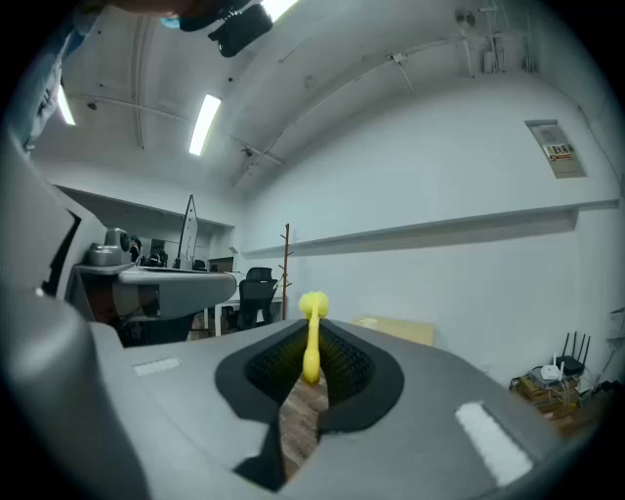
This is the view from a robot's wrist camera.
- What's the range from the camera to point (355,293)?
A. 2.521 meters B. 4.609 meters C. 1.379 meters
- C
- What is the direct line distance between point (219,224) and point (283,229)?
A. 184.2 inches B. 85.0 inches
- B
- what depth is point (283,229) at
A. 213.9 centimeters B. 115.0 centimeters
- A
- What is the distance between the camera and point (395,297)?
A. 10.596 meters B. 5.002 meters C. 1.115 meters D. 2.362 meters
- C
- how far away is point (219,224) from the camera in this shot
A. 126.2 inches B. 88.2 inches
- A
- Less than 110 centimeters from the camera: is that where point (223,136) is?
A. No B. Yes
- A
